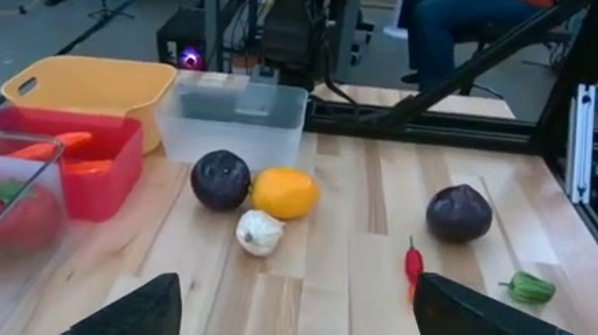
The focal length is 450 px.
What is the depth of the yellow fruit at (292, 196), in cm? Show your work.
True size ≈ 6.9 cm
Edges: (257, 180), (314, 206)
Size in the image = √((314 - 257)² + (206 - 180)²) = 63 px
Distance from the camera = focal length × true size / size in the image = 450 × 6.9 / 63 = 49.3 cm
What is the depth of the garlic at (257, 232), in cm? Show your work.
True size ≈ 4.3 cm
Edges: (238, 222), (276, 243)
Size in the image = √((276 - 238)² + (243 - 222)²) = 43 px
Distance from the camera = focal length × true size / size in the image = 450 × 4.3 / 43 = 45.0 cm
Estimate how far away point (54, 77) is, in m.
0.639
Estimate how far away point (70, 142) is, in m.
0.518
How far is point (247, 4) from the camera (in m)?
2.863
